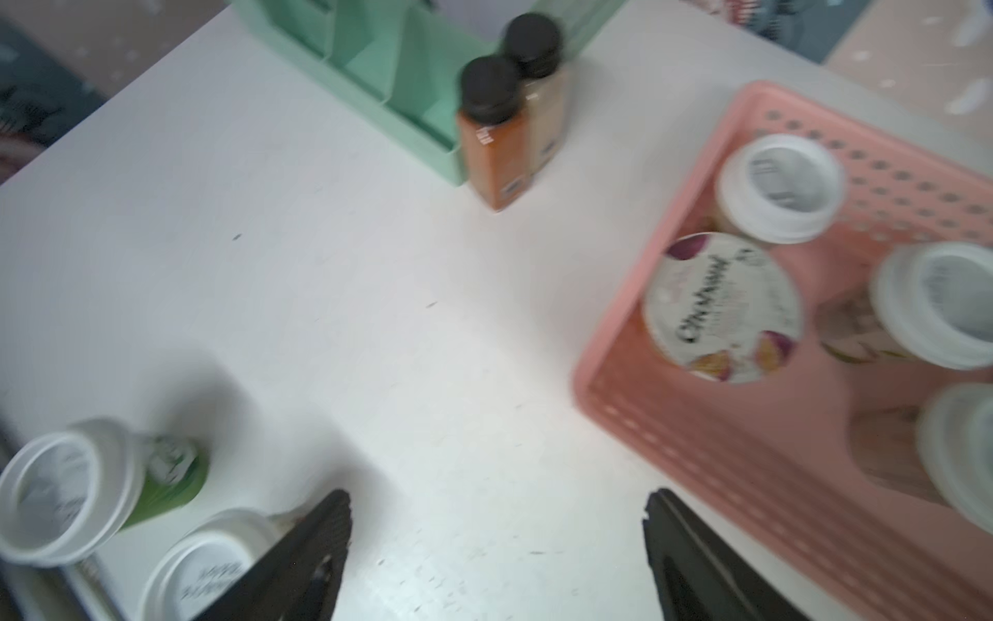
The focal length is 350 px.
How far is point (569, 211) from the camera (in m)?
0.314
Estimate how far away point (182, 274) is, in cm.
31.1
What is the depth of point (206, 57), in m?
0.384
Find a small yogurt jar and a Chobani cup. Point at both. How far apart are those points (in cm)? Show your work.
Small yogurt jar: pixel (212, 557), depth ~ 18.4 cm
Chobani cup: pixel (722, 315), depth ~ 22.3 cm
Offset in the image plane ~ 31.8 cm
Depth offset = 22.3 - 18.4 = 3.9 cm
Straight-line distance = sqrt(offset in the image plane**2 + depth offset**2) = sqrt(31.8**2 + 3.9**2) = 32.0 cm
